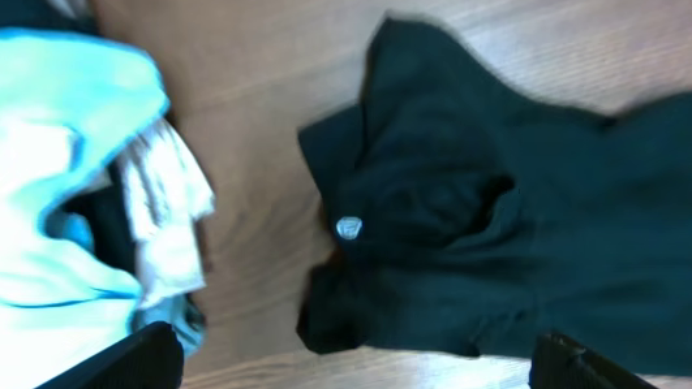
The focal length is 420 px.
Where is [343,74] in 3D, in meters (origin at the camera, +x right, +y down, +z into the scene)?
(-0.002, -0.093, 0.330)

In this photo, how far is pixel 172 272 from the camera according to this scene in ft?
1.018

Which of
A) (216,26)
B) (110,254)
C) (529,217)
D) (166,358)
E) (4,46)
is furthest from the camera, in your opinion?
(216,26)

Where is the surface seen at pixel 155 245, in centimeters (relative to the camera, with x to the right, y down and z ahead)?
(-13.8, 3.7, 30.9)

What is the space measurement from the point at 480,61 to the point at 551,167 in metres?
0.097

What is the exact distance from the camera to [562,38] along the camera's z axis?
0.318 metres

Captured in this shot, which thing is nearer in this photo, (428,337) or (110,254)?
(110,254)

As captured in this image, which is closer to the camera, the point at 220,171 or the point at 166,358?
the point at 166,358

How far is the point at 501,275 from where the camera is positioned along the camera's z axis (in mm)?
307

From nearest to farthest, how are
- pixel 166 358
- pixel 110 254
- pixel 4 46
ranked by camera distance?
1. pixel 166 358
2. pixel 4 46
3. pixel 110 254

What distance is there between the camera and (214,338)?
35.2 centimetres

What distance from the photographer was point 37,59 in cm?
23.2

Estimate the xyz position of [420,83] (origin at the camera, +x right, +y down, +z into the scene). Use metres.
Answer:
(0.052, -0.078, 0.298)

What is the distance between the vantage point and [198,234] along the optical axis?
34.6 centimetres

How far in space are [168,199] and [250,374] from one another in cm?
15.9

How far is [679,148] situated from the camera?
31.0 centimetres

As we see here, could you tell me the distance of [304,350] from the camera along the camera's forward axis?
1.143 ft

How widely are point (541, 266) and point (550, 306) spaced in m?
0.033

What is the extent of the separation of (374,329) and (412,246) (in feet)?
0.222

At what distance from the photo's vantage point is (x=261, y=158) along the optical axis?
1.112 feet

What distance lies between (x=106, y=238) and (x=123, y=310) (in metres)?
0.047

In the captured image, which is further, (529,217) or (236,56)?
(236,56)

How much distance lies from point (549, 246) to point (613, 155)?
8.4cm
